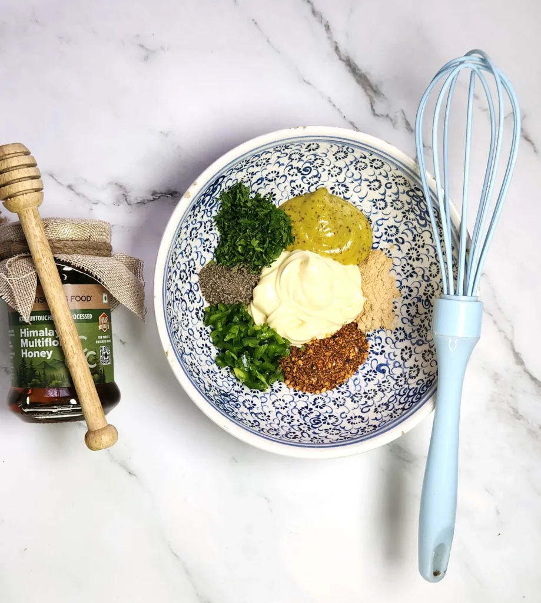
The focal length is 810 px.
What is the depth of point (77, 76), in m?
0.438
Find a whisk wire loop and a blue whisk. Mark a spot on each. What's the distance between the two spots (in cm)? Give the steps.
Whisk wire loop: at (490, 180), depth ~ 38.3 cm
Blue whisk: at (458, 292), depth ~ 38.8 cm
Gap in the image plane ~ 5.5 cm
Depth gap = 38.8 - 38.3 = 0.5 cm
Straight-line distance = sqrt(gap in the image plane**2 + depth gap**2) = sqrt(5.5**2 + 0.5**2) = 5.5 cm
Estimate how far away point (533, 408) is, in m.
0.449
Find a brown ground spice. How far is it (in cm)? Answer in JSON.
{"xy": [325, 360], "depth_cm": 42.8}
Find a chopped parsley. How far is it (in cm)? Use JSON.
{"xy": [250, 229], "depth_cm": 42.4}
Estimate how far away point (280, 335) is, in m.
0.431
